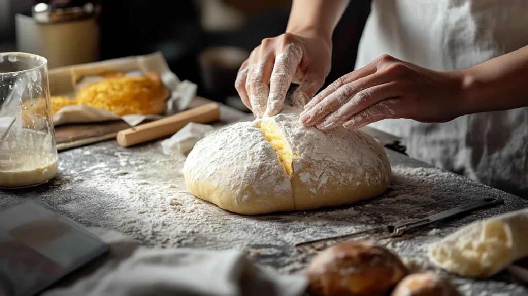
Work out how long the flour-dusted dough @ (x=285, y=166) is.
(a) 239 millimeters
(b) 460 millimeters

a

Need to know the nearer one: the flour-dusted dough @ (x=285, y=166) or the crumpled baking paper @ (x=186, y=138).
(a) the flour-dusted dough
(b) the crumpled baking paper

a

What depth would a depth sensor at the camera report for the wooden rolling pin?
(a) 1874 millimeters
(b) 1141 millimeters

b

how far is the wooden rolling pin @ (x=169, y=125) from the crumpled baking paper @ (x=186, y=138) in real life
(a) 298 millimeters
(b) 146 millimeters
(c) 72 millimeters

c

